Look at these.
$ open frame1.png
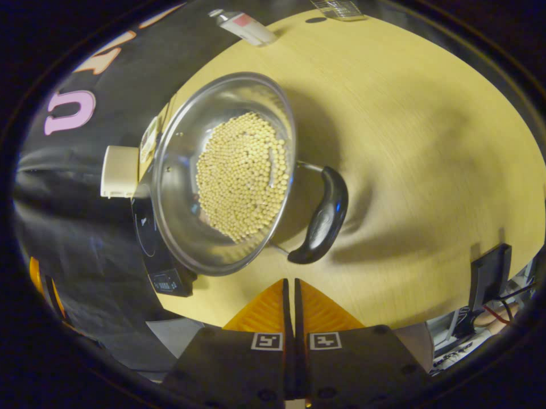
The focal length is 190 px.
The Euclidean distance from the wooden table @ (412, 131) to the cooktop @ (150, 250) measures 0.578 m.
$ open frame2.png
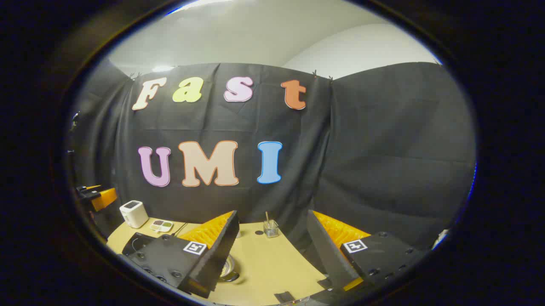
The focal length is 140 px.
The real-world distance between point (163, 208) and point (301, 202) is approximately 1.114 m.
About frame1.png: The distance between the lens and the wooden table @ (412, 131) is 0.139 m.
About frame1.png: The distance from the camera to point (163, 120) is 0.498 m.
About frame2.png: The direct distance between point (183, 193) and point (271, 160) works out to 0.669 m.
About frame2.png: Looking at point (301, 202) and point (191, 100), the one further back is point (301, 202).
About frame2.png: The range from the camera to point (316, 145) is 1.097 m.
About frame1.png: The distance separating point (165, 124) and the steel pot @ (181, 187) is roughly 0.386 m.
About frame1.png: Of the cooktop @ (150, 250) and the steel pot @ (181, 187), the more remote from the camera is the cooktop.
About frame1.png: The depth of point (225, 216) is 0.269 m.
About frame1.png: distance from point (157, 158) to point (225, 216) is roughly 0.170 m
